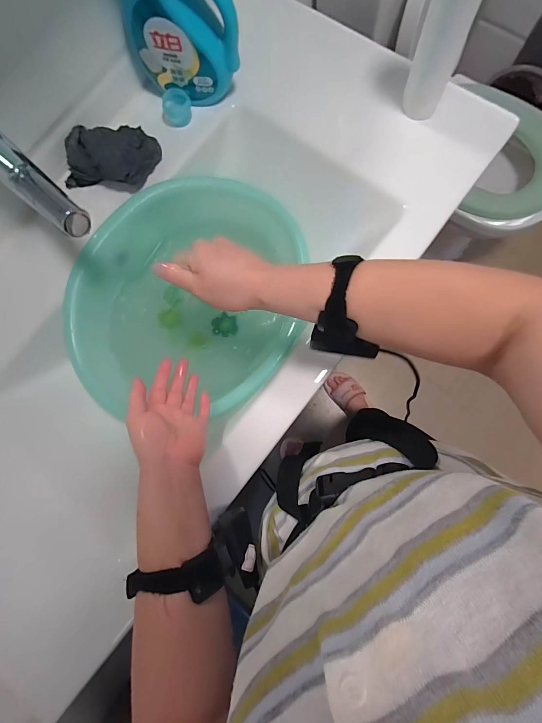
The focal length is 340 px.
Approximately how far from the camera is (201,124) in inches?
21.31

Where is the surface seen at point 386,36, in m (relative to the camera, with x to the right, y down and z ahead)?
(0.233, -0.660, 0.696)

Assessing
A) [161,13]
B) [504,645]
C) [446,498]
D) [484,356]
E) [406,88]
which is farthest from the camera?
[406,88]

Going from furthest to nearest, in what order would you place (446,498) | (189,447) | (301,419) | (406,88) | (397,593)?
(301,419) → (406,88) → (189,447) → (446,498) → (397,593)

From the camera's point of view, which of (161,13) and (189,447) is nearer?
(189,447)

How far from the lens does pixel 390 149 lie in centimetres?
49.8

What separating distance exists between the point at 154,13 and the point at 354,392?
106.9 centimetres

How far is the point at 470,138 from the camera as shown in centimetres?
47.3

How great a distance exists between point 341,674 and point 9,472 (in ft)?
1.902

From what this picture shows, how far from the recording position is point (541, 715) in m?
0.123

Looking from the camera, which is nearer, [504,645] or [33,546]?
[504,645]

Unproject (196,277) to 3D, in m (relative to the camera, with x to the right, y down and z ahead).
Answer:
(-0.072, -0.082, 0.332)

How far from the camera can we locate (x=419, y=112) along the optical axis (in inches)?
18.95

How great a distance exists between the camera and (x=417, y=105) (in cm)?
47.6

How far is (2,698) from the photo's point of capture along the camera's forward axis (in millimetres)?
416

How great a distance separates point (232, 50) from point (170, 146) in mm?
156

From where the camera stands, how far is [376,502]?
0.254m

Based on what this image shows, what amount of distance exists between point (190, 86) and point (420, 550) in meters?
0.632

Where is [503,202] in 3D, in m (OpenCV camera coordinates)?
(0.704, -0.482, 1.040)

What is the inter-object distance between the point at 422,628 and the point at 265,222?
520 mm

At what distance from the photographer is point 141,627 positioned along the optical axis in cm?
29.6

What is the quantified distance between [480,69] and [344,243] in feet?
4.381

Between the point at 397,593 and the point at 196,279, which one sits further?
the point at 196,279
